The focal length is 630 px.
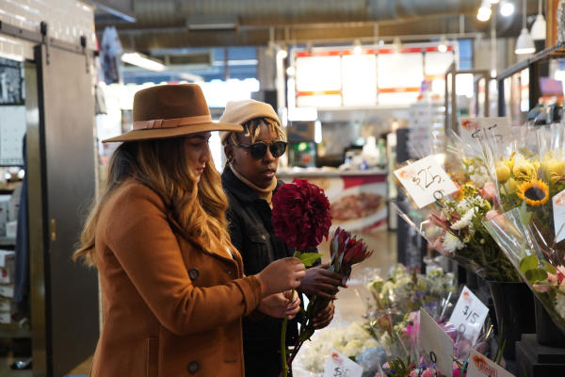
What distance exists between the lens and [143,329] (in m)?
1.42

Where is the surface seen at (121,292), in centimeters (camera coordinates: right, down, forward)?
(-37, 24, 142)

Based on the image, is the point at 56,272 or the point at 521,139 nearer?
the point at 521,139

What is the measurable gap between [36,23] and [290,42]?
8488 mm

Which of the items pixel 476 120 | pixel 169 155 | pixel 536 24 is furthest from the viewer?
pixel 536 24

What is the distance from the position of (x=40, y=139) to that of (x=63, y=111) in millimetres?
340

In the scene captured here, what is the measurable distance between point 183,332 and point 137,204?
0.97ft

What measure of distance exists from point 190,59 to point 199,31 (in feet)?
16.4

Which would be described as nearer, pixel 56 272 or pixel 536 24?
pixel 56 272

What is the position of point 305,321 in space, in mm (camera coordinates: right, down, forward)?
(59, 339, 1592)

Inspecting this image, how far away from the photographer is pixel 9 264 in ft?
14.4

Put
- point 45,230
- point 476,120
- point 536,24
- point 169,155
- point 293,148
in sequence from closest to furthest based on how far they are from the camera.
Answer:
point 169,155 → point 476,120 → point 45,230 → point 536,24 → point 293,148

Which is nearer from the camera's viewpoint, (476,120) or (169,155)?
(169,155)

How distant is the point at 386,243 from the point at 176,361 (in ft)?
28.6

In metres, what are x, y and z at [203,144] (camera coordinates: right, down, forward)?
(-0.19, -0.11, 1.53)

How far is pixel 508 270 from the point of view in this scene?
1.75 meters

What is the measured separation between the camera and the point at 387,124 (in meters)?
14.5

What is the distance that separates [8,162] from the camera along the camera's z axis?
460 centimetres

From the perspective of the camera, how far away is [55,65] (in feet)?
13.5

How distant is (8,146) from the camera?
4.59m

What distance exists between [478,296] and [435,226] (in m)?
0.47

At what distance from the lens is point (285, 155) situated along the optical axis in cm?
1268

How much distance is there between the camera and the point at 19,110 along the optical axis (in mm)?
4602
